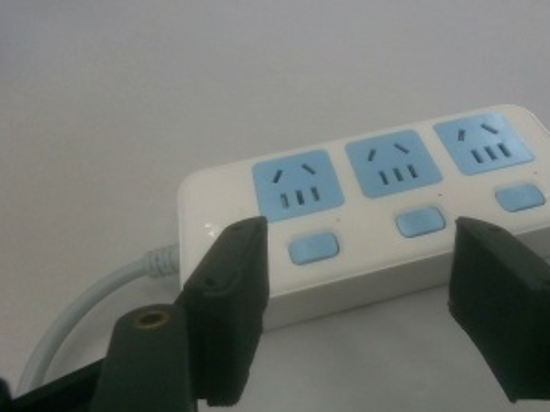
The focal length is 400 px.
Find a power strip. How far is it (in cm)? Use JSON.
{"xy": [360, 196], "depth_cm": 16.1}
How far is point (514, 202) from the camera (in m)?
0.15
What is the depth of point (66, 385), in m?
0.06
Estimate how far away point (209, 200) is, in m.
0.17
